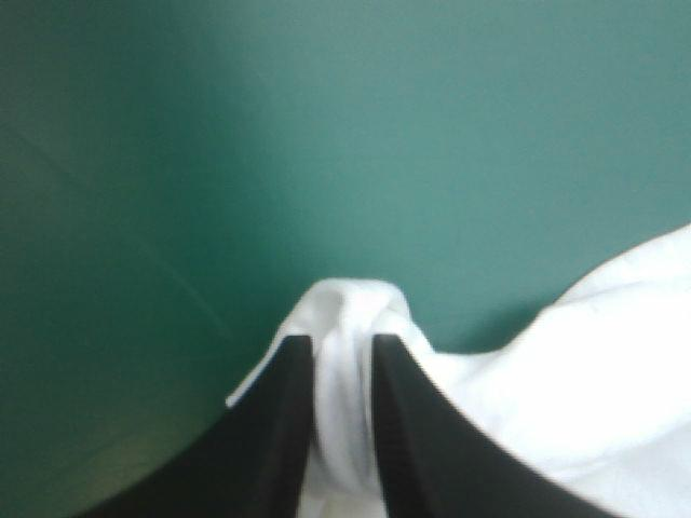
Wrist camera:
From this vantage point, how far off is the point at x=423, y=419, in metres? Return JSON.
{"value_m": 0.082}
i need the depth for the point at x=355, y=352
Measure in metres. Return JSON.
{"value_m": 0.117}
How far from the point at x=274, y=395 is the point at x=323, y=275, in metres? Return JSON.
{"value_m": 0.082}
please estimate depth for the point at x=274, y=395
Measure in metres. Return JSON.
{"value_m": 0.088}
How far off is the point at x=323, y=275 from whoever took this picture, in metres? Return JSON.
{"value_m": 0.170}
What distance is there between the point at x=319, y=99 and the point at x=162, y=396, in metres? Return JSON.
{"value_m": 0.108}
Give the depth of the point at x=319, y=99 relative to the camera. Measure in metres. Return JSON.
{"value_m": 0.179}
